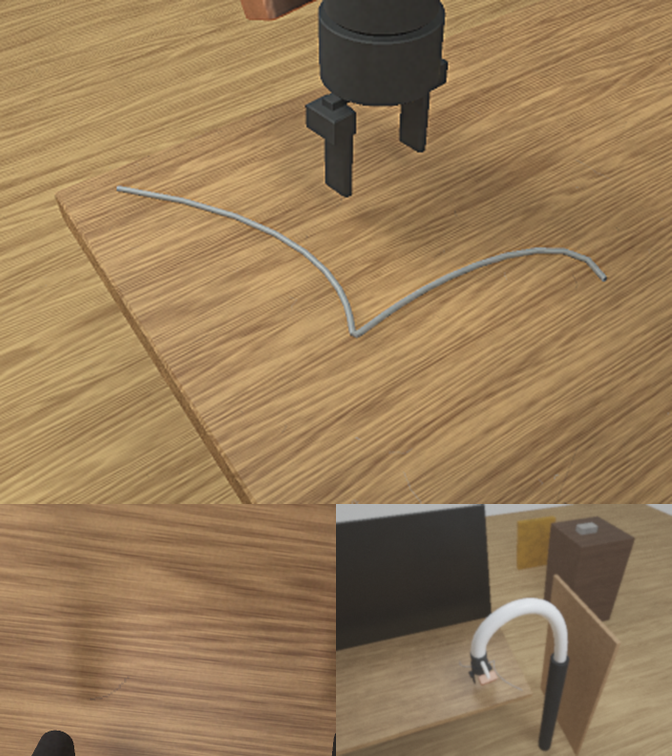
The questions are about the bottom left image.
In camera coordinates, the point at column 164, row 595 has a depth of 117 millimetres.
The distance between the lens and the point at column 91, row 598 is 119 millimetres.
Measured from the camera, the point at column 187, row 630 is 121 millimetres away.
